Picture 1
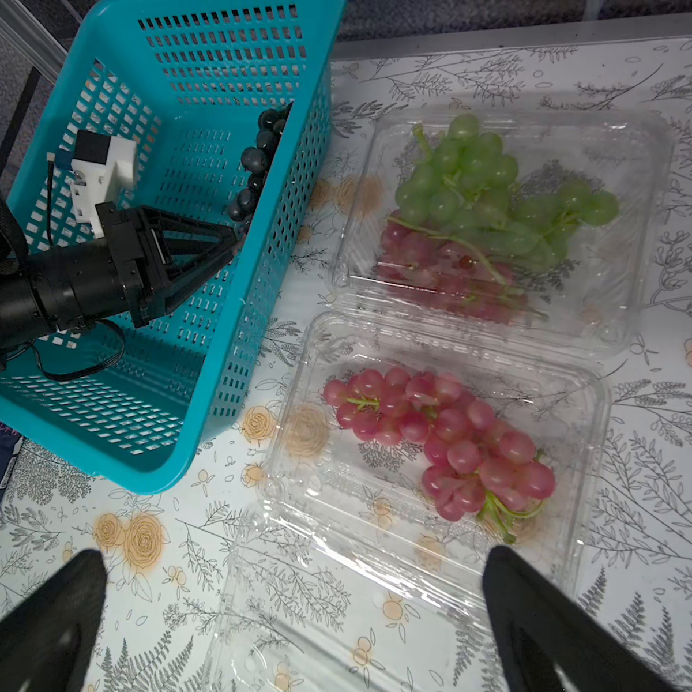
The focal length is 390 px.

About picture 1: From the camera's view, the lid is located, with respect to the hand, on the right.
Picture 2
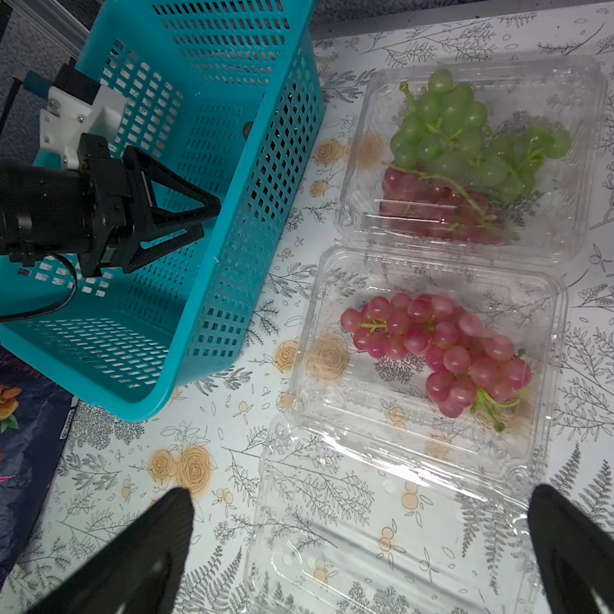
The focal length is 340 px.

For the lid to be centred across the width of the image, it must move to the left.
